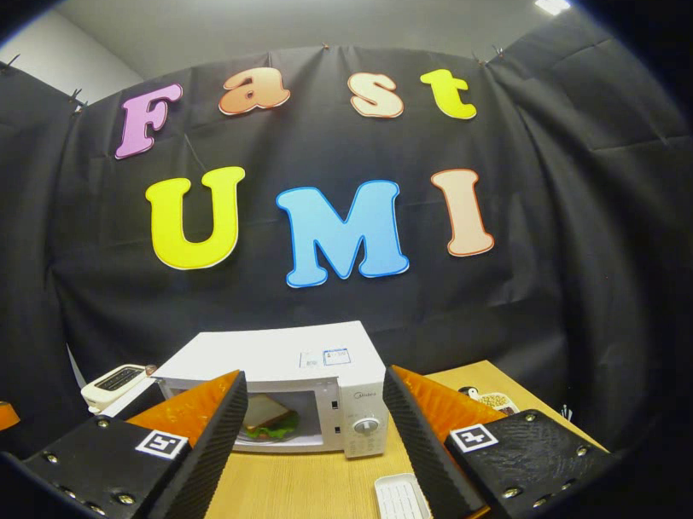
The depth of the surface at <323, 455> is 0.42 metres.
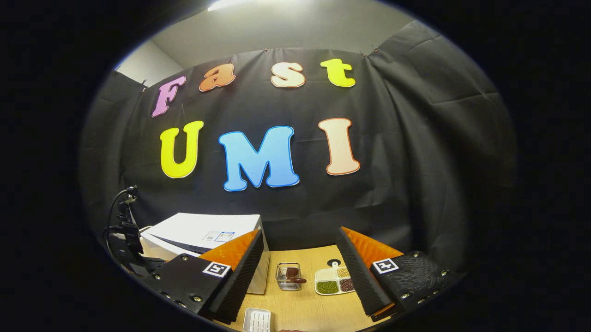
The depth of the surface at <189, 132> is 0.57 metres.
